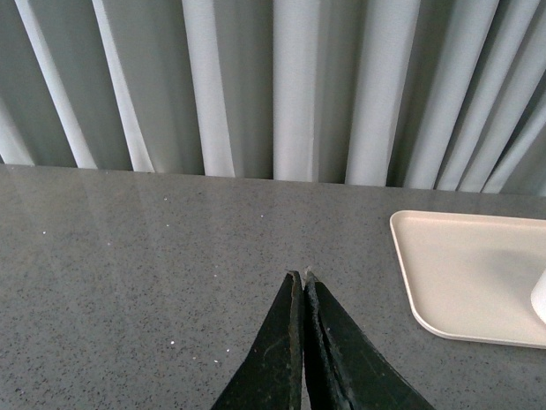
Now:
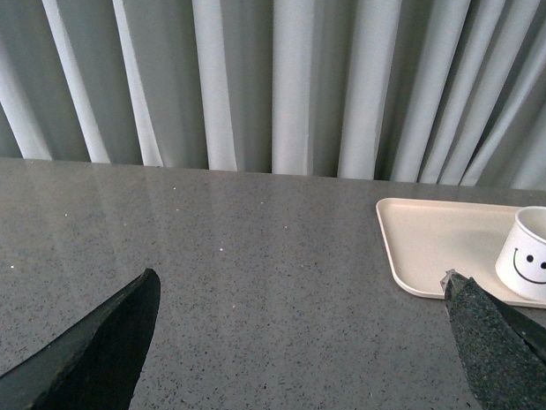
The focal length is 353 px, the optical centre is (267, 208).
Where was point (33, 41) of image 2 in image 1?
[4, 35]
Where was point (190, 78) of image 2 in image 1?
[181, 75]
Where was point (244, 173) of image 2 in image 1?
[243, 180]
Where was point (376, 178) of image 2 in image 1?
[388, 184]
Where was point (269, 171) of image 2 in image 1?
[270, 177]
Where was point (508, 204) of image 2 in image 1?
[537, 216]
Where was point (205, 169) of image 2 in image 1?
[200, 175]
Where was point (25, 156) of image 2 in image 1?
[6, 161]
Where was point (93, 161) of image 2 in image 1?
[79, 166]
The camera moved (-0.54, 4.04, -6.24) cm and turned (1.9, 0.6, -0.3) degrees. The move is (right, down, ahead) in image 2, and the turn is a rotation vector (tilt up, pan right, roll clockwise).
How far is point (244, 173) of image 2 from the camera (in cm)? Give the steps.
Same point in image 1: (243, 180)
Lens distortion: small
With the camera's turn undone = (243, 180) rotated by (-1.9, -0.6, 0.3) degrees = (239, 192)
Parallax in y = 192 - 173 = 19 px
Pixels from centre = 192 - 208 = -16 px
Depth = (focal length * move down - pixels from centre * move ahead) / parallax = (353 * 4.04 - (-16) * (-6.24)) / 19 = (1426.12 - 99.84) / 19 = 1326.28 / 19 = 69.8 cm
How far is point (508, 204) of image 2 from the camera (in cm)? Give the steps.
Same point in image 1: (537, 216)
Lens distortion: small
With the camera's turn undone = (537, 216) rotated by (-1.9, -0.6, 0.3) degrees = (531, 229)
Parallax in y = 229 - 204 = 25 px
Pixels from centre = 229 - 208 = 21 px
Depth = (focal length * move down - pixels from centre * move ahead) / parallax = (353 * 4.04 - 21 * (-6.24)) / 25 = (1426.12 - (-131.04)) / 25 = 1557.16 / 25 = 62.3 cm
